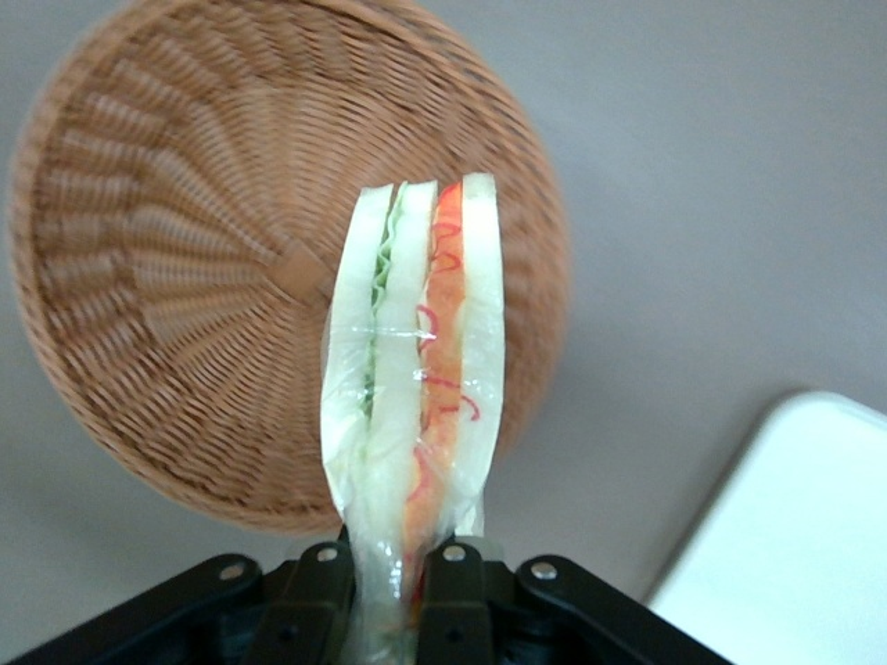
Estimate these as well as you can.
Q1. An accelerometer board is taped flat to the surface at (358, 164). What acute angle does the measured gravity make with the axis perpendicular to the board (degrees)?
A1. 1

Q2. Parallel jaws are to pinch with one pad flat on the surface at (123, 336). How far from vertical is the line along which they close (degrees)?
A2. 59

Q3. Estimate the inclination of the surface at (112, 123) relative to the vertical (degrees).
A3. 32

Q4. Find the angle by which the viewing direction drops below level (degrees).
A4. 77

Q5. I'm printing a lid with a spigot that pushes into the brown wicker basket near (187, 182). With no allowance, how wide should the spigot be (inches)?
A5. 11

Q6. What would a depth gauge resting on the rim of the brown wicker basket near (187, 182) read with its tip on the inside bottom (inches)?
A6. 2

